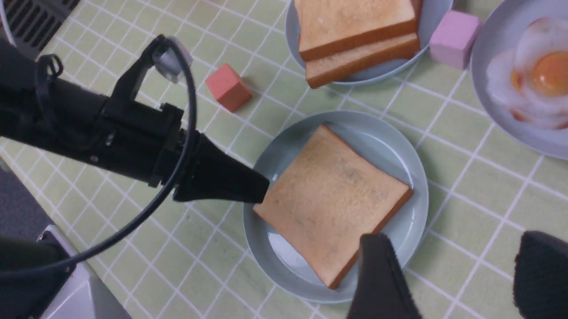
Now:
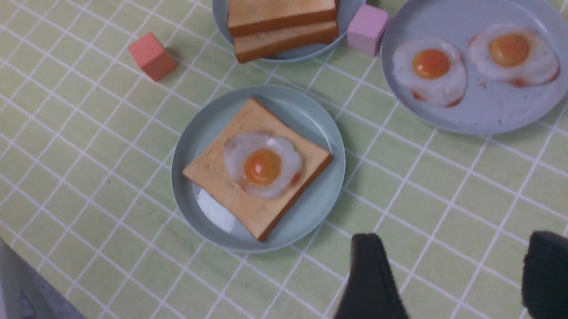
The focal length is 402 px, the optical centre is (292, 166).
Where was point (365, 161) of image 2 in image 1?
[454, 196]
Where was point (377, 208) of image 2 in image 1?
[469, 254]
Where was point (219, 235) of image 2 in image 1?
[290, 280]
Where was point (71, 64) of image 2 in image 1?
[157, 98]
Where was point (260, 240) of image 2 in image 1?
[331, 288]
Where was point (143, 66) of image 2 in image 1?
[219, 98]
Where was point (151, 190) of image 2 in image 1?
[225, 226]
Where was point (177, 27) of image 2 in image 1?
[252, 55]
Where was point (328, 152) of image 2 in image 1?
[408, 186]
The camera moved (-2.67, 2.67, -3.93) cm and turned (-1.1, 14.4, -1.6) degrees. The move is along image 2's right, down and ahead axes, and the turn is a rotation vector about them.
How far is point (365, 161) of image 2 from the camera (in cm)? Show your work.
In image 1: (454, 196)
Lens distortion: small
With the camera's turn undone = (454, 196) rotated by (1.1, -14.4, 1.6) degrees = (344, 189)
Parallax in y = 189 - 161 = 28 px
Pixels from centre = 189 - 166 = 23 px
Depth = (focal length * move down - pixels from centre * move ahead) / parallax = (402 * 2.67 - 23 * (-3.93)) / 28 = (1073.34 - (-90.39)) / 28 = 1163.73 / 28 = 41.6 cm
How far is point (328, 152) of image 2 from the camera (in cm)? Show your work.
In image 1: (408, 186)
Lens distortion: small
With the camera's turn undone = (408, 186) rotated by (1.1, -14.4, 1.6) degrees = (303, 179)
Parallax in y = 179 - 152 = 27 px
Pixels from centre = 179 - 166 = 13 px
Depth = (focal length * move down - pixels from centre * move ahead) / parallax = (402 * 2.67 - 13 * (-3.93)) / 27 = (1073.34 - (-51.09)) / 27 = 1124.43 / 27 = 41.6 cm
